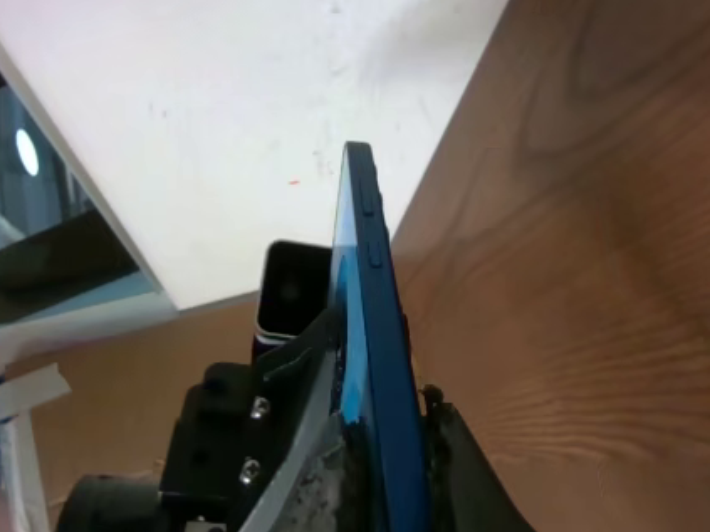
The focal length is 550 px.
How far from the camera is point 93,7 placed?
33.9 centimetres

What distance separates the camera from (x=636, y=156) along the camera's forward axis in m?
0.329

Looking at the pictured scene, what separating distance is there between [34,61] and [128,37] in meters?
0.064

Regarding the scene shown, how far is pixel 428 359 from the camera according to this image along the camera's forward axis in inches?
32.44

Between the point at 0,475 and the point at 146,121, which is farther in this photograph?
the point at 0,475

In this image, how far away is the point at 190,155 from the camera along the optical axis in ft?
1.665

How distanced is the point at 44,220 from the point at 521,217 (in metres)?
0.535

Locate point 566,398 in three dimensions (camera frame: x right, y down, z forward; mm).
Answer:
(186, 117, 472)

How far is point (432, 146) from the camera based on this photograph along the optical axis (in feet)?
1.996

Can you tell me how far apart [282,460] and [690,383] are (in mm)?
288

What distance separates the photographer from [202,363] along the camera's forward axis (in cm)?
85.4

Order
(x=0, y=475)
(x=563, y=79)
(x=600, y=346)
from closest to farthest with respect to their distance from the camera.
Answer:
1. (x=563, y=79)
2. (x=600, y=346)
3. (x=0, y=475)

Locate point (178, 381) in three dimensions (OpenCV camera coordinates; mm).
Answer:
(-267, 176, 840)

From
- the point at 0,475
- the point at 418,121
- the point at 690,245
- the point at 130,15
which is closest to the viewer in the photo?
the point at 690,245

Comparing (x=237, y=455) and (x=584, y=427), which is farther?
(x=584, y=427)

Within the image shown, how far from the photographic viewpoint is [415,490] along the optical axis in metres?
0.072

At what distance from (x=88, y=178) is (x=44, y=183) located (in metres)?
0.104

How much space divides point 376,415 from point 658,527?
416 millimetres

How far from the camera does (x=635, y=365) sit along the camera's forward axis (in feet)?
1.233

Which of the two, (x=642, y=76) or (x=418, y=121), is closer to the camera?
(x=642, y=76)

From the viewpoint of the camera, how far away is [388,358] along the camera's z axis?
9.2 centimetres

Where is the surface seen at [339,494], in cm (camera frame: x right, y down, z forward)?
(-0.2, 2.8, 6.6)

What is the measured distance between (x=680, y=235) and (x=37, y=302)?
0.864 meters
